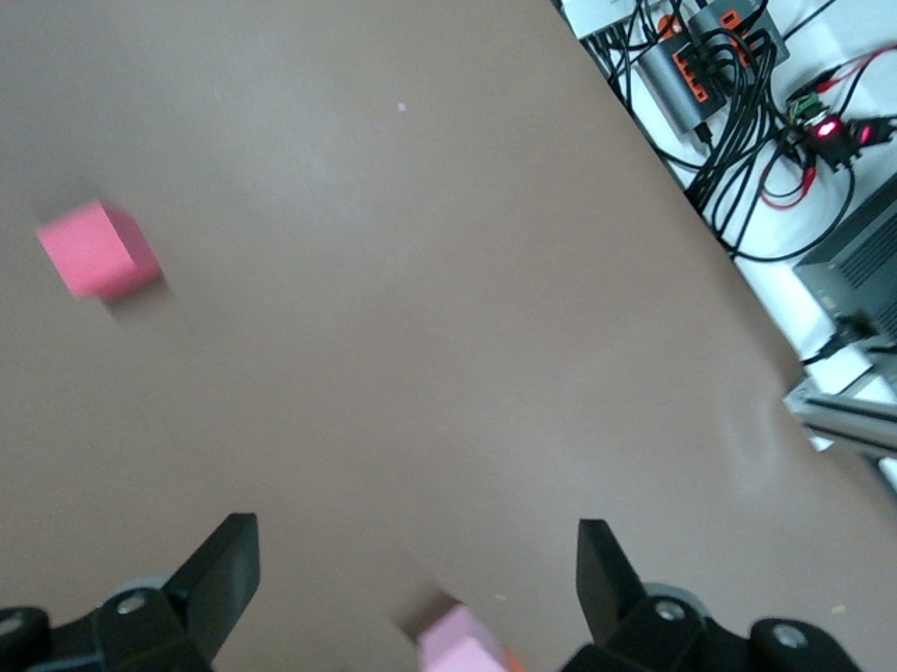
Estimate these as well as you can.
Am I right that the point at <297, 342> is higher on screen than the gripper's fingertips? Yes.
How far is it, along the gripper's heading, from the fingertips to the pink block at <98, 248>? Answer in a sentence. For the fingertips to be even with the pink block at <98, 248>, the arm must advance 315 millimetres.
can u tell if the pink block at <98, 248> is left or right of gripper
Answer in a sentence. From the hand's current position, the pink block at <98, 248> is to the left.
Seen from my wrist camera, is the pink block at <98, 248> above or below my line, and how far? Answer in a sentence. In the end effector frame, the vertical misalignment between the approach axis and the pink block at <98, 248> is 116 millimetres up.
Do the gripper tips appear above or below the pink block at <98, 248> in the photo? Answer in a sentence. In the photo, the gripper tips are below the pink block at <98, 248>.
